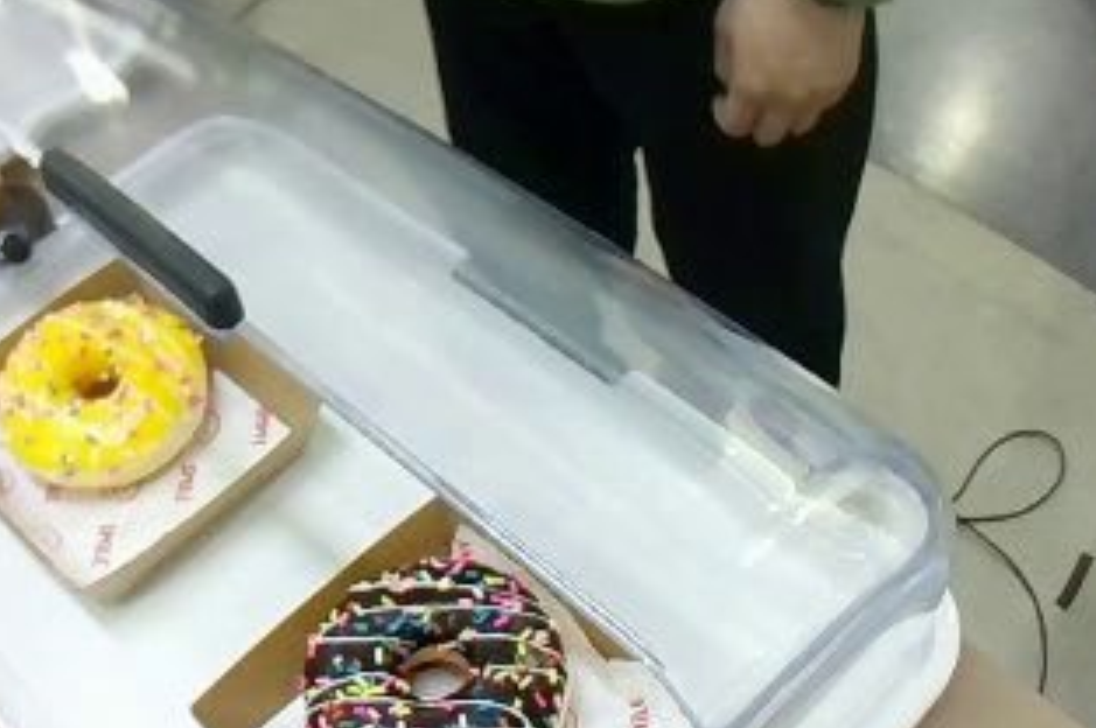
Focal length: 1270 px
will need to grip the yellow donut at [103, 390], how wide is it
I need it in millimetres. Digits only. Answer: 89
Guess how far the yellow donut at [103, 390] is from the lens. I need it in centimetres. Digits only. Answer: 53.3
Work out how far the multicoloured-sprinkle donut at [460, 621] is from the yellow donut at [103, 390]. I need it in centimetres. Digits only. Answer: 20.0
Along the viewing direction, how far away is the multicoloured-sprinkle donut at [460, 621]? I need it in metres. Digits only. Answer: 0.431
